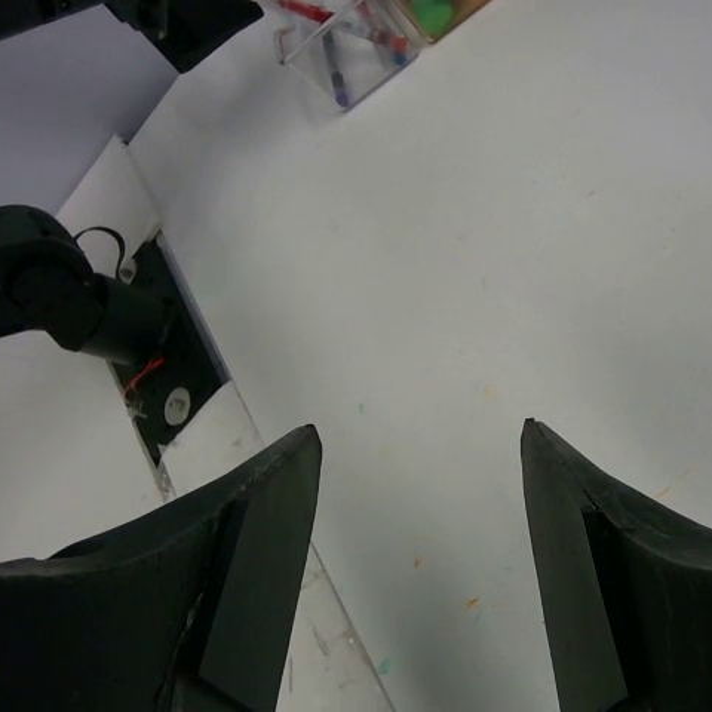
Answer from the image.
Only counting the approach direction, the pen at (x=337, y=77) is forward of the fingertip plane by 33.8 centimetres.
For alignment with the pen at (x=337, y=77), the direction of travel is left.
